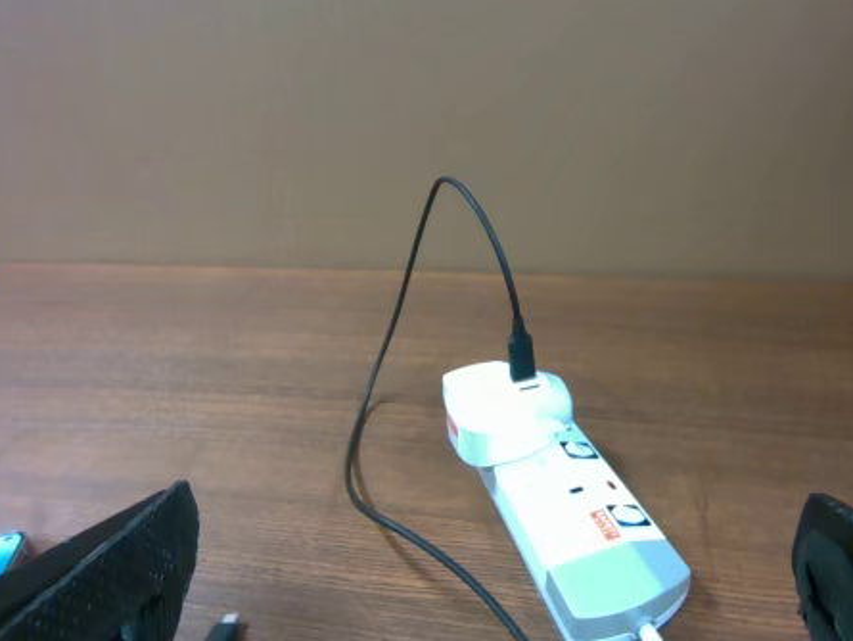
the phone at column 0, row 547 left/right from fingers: left: 257 millimetres
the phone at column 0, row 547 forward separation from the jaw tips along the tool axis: 161 millimetres
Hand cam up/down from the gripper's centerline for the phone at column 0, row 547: down
